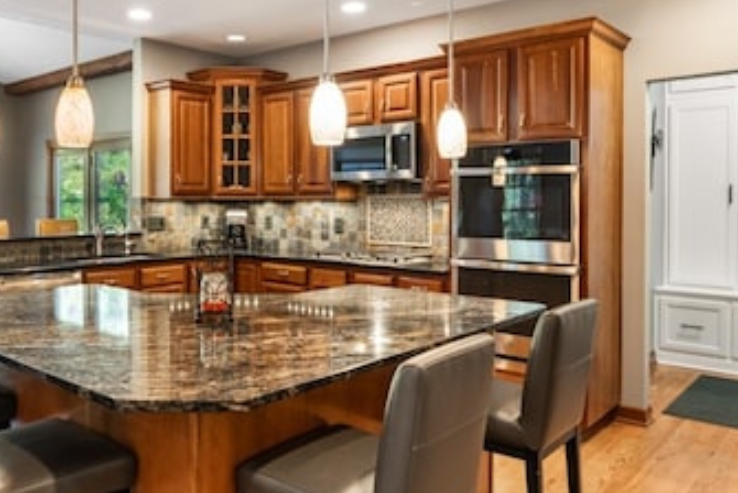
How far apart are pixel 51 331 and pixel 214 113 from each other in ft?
12.5

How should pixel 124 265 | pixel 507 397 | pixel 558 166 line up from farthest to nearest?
pixel 124 265 → pixel 558 166 → pixel 507 397

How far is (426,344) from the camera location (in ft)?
6.79

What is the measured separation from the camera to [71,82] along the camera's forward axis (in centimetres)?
222

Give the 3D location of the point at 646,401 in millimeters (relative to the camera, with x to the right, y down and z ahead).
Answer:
(1597, 902, 4324)

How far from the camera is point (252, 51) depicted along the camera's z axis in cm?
605

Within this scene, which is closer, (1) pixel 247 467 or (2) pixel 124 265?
(1) pixel 247 467

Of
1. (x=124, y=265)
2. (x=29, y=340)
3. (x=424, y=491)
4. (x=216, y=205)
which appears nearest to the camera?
(x=424, y=491)

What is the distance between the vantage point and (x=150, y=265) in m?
5.03

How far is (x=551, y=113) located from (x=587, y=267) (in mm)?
881

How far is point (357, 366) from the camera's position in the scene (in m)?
1.78

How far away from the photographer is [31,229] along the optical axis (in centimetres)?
841

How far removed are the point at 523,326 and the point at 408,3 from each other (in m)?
2.38

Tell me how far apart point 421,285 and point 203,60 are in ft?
10.1

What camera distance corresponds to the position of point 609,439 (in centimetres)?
407

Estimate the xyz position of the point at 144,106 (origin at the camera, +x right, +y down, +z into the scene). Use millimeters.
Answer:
(-1928, -1198, 5500)

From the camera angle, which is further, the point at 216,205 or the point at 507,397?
the point at 216,205

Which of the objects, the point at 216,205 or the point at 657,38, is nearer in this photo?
the point at 657,38

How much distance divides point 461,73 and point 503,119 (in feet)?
1.37

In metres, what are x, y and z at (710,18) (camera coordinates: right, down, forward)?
(1.85, -1.27, 3.97)

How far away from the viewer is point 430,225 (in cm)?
518

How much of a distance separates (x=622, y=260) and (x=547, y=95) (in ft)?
3.67

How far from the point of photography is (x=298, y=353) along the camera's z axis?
6.19 feet
